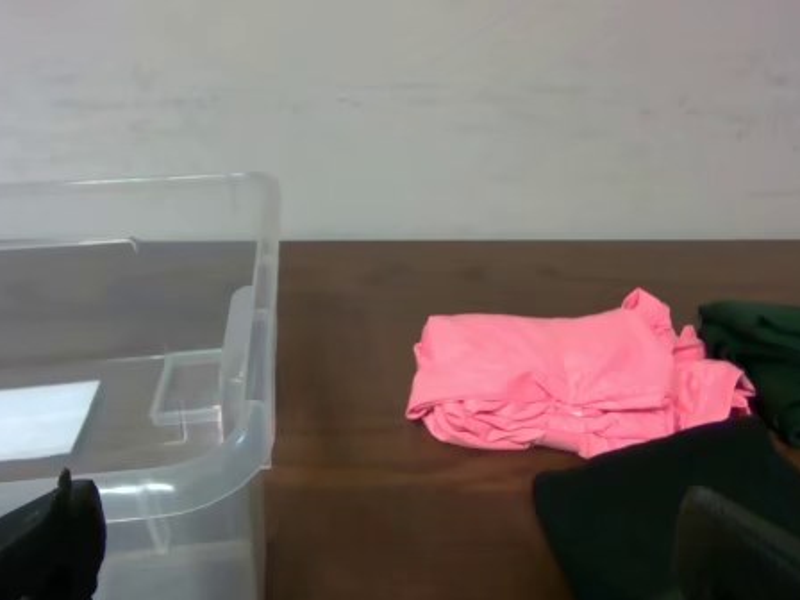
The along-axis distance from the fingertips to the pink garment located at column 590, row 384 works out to 23 cm.
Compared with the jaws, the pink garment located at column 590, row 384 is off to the right.
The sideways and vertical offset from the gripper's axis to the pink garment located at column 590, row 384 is 12 cm to the right and 11 cm down.
